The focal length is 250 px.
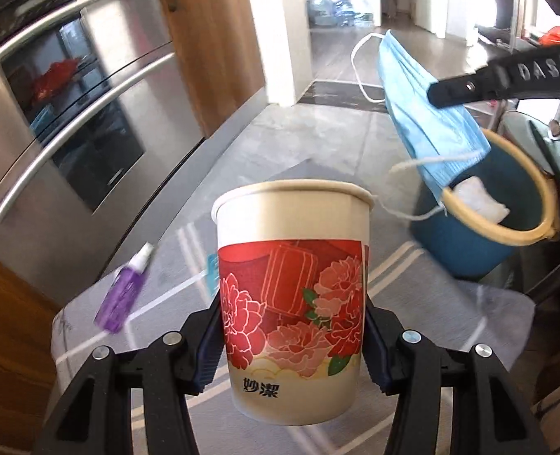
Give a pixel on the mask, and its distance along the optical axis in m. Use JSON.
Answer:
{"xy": [429, 121], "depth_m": 0.138}

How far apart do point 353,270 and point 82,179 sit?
20.17 inches

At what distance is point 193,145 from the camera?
665mm

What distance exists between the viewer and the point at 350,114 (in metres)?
0.87

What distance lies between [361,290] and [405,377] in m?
0.04

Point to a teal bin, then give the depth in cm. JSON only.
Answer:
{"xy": [495, 213], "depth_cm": 32.5}

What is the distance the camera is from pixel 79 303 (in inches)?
10.91

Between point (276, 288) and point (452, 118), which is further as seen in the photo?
point (452, 118)

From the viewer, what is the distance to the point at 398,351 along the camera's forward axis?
0.225ft

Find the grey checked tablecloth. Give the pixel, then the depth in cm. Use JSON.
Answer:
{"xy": [436, 320], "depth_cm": 20.6}

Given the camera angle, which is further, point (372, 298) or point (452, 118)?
point (372, 298)

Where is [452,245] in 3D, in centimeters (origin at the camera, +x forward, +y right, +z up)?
(30.7, 25.1, -2.6)

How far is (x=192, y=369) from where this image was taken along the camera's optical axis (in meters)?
0.07

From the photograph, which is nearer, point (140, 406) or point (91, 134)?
point (140, 406)

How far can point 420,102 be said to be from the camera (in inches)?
5.53

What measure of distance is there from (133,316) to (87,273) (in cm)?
28.4

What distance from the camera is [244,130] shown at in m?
0.89

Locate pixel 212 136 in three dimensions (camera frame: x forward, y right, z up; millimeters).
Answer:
(730, -211, 281)

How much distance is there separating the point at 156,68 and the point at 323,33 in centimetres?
234.9

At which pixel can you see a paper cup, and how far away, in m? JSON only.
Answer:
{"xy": [292, 287], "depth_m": 0.075}

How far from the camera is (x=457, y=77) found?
10.6cm
